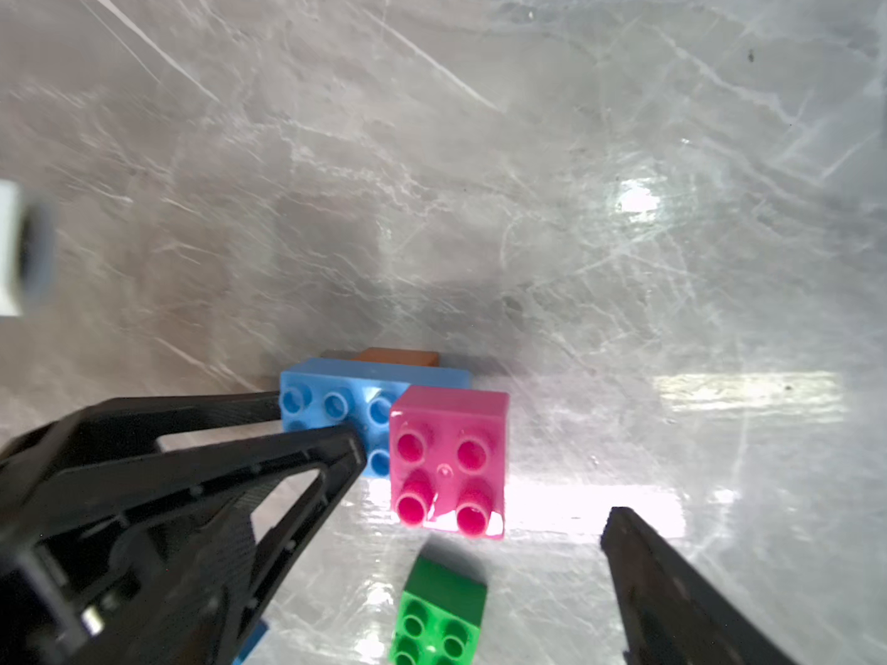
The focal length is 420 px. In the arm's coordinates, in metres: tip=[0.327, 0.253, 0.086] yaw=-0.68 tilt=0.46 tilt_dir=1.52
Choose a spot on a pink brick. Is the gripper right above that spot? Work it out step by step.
Pink brick: at (447, 425)
Spot straight below the gripper: (448, 489)
Gap right in the image ≈ 0.000 m
Gap up in the image ≈ 0.016 m
Image right, in the arm's axes = (cos(yaw), sin(yaw)) = (cos(-0.68), sin(-0.68)) = (0.778, -0.629)
Image up, in the arm's axes = (-sin(yaw), cos(yaw)) = (0.629, 0.778)
Move = gap right * image right + gap up * image up = 0.000 * (0.778, -0.629) + 0.016 * (0.629, 0.778) = (0.010, 0.012) m
New position = tip + move = (0.327, 0.253) + (0.010, 0.012) = (0.337, 0.265) m
Distance to move = sqrt(0.010^2 + 0.012^2) = 0.016 m
Lined up (within 0.02 m)? 0.016 < 0.02, so yes
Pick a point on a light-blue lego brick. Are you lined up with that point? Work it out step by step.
Light-blue lego brick: at (334, 390)
Spot straight below the gripper: (448, 489)
Gap right in the image ≈ -0.043 m
Gap up in the image ≈ 0.015 m
Image right, in the arm's axes = (cos(yaw), sin(yaw)) = (cos(-0.68), sin(-0.68)) = (0.778, -0.629)
Image up, in the arm's axes = (-sin(yaw), cos(yaw)) = (0.629, 0.778)
Move = gap right * image right + gap up * image up = -0.043 * (0.778, -0.629) + 0.015 * (0.629, 0.778) = (-0.024, 0.039) m
New position = tip + move = (0.327, 0.253) + (-0.024, 0.039) = (0.303, 0.292) m
Distance to move = sqrt((-0.024)^2 + 0.039^2) = 0.046 m
Lined up (within 0.02 m)? 0.046 >= 0.02, so no
